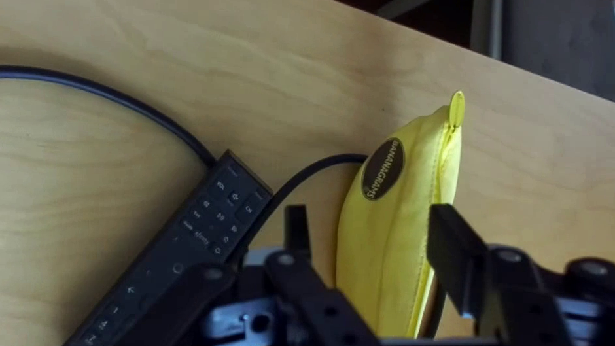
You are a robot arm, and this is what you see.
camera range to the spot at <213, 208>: 30.5 cm
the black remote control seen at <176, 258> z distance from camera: 28.8 cm
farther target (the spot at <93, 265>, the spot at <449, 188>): the spot at <449, 188>
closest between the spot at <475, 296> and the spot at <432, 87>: the spot at <475, 296>
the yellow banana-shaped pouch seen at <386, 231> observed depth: 35.5 cm
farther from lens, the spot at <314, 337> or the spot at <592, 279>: the spot at <592, 279>
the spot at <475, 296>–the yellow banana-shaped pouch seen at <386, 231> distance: 22.1 cm
